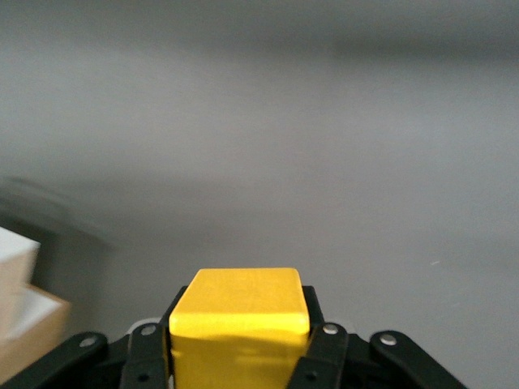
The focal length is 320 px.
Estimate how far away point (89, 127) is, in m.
0.53
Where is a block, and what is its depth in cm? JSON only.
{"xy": [240, 322], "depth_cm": 10.7}
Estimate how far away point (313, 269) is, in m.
0.55
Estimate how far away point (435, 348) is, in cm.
55.7
